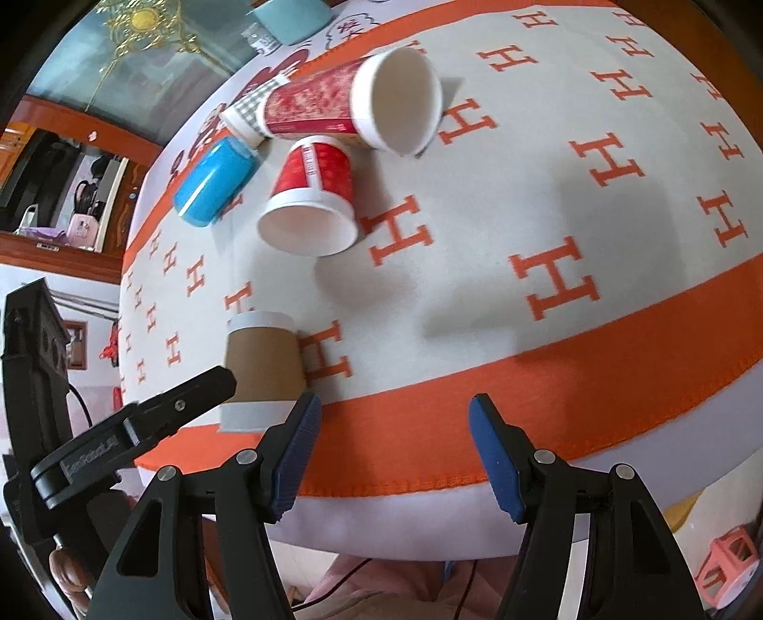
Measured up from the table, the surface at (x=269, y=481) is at 0.136 m.
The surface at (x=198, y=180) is 0.057 m above the table.
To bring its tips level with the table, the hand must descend 0.065 m.
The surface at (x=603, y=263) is 0.000 m above the table.
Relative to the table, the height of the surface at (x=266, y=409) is 0.053 m.
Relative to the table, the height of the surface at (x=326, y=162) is 0.049 m.
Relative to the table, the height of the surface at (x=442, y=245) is 0.000 m.
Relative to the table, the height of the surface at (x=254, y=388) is 0.056 m.
